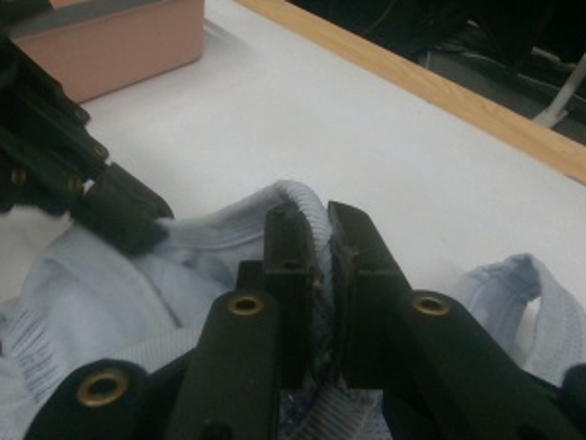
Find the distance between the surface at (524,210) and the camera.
342 millimeters.

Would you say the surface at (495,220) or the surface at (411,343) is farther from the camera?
The surface at (495,220).

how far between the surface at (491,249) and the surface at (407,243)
61 millimeters.

